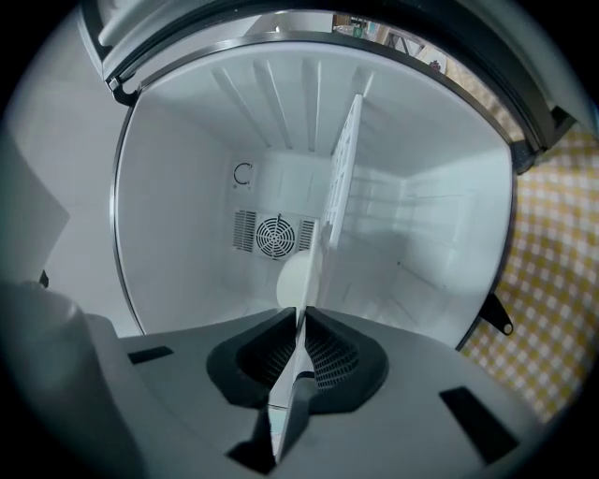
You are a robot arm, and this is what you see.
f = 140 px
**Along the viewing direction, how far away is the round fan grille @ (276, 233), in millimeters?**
283

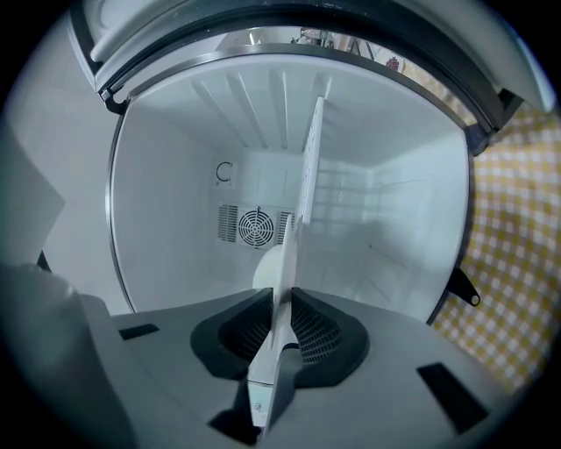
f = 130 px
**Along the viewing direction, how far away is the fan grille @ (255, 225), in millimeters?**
290

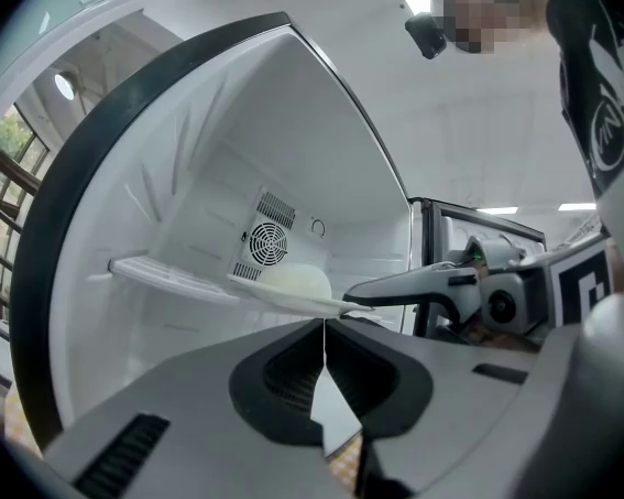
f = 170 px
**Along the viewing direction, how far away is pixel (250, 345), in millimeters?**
75

